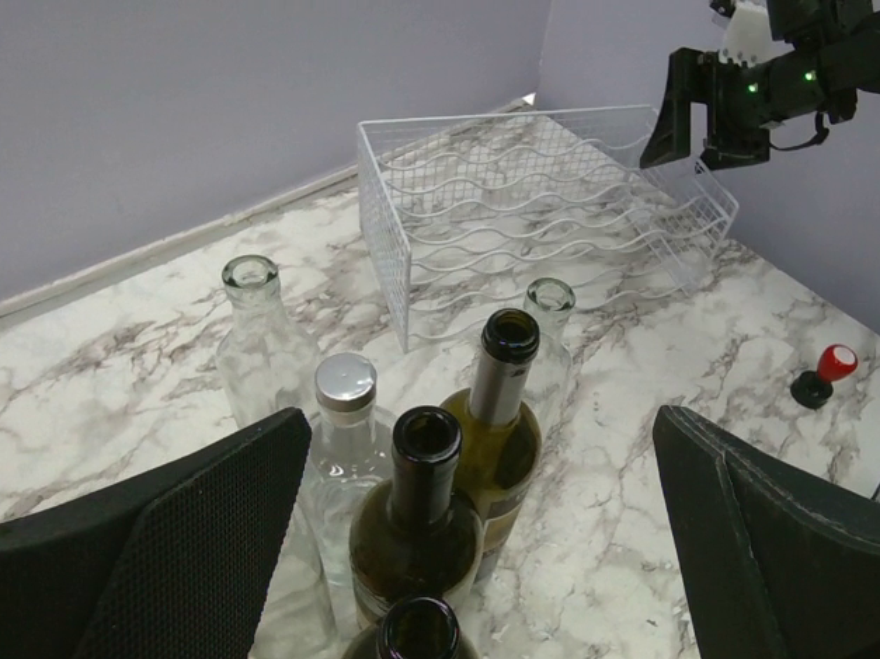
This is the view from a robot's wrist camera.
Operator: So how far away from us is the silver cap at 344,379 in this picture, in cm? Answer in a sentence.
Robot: Seen from the camera, the silver cap at 344,379 lies at a depth of 33.2 cm.
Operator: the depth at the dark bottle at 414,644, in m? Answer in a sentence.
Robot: Looking through the camera, the dark bottle at 414,644 is about 0.205 m away.
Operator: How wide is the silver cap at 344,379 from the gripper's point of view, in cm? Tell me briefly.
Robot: The silver cap at 344,379 is roughly 3.1 cm across.
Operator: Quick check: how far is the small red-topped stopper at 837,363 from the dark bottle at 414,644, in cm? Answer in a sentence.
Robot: The direct distance between the small red-topped stopper at 837,363 and the dark bottle at 414,644 works out to 58.0 cm.
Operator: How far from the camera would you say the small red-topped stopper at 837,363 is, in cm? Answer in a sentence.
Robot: From the lens, the small red-topped stopper at 837,363 is about 63.7 cm away.
